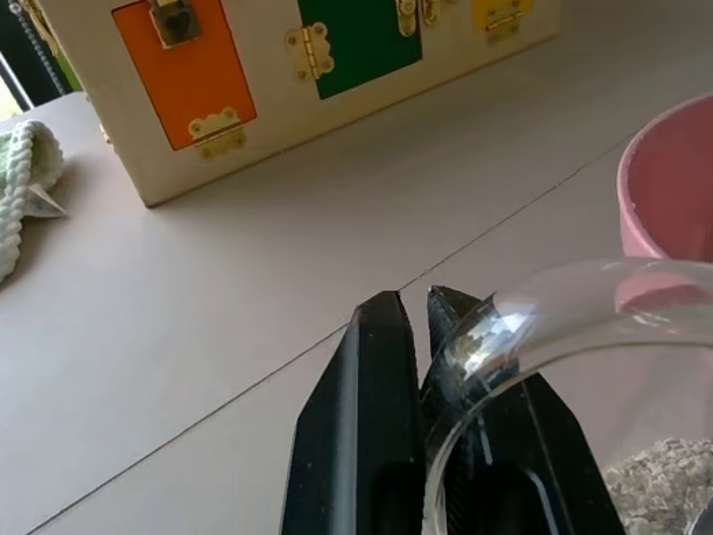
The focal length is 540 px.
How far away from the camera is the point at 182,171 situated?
29.5cm

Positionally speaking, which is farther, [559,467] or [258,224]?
[258,224]

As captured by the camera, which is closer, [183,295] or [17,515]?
[17,515]

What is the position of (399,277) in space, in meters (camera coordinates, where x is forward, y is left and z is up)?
(0.227, -0.018, -0.004)

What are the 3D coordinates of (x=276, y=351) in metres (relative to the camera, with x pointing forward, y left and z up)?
(0.209, 0.031, -0.033)

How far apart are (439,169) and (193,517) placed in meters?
0.194

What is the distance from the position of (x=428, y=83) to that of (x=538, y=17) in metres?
0.086

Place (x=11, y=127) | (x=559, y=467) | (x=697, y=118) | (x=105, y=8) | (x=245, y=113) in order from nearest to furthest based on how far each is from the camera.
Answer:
1. (x=559, y=467)
2. (x=697, y=118)
3. (x=105, y=8)
4. (x=245, y=113)
5. (x=11, y=127)

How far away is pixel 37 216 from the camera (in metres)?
0.316

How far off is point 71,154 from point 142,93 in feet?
0.454

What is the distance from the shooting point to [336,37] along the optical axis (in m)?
0.290

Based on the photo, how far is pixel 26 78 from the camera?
0.626m

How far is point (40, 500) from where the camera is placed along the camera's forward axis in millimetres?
178

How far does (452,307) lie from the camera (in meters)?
0.082

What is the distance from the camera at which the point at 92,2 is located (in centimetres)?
23.1

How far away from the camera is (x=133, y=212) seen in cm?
30.0

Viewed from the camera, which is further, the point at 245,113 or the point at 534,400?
the point at 245,113

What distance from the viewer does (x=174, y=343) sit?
22.1cm

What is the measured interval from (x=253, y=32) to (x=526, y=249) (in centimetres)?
17.1

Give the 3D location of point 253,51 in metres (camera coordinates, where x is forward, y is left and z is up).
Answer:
(0.274, 0.052, 0.111)

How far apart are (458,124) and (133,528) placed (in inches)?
9.82

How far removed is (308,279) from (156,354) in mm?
70

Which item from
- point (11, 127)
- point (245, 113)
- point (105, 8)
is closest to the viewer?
point (105, 8)
